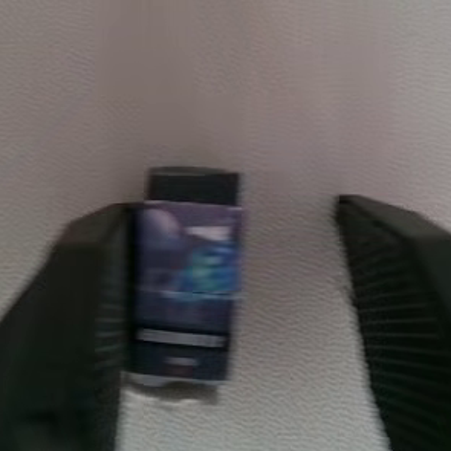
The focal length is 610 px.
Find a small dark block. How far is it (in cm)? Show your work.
Pixel: (188, 266)
Opposite edges: (181, 382), (187, 168)
Span in the image = √((187 − 181)² + (382 − 168)²) = 214 px
True span ≈ 3.3 cm
Distance = focal length × true span ÷ span in the image = 610 × 3.3 ÷ 214 = 9.4 cm
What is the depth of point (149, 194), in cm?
9.4
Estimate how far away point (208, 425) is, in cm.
9.6
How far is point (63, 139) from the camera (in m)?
0.102
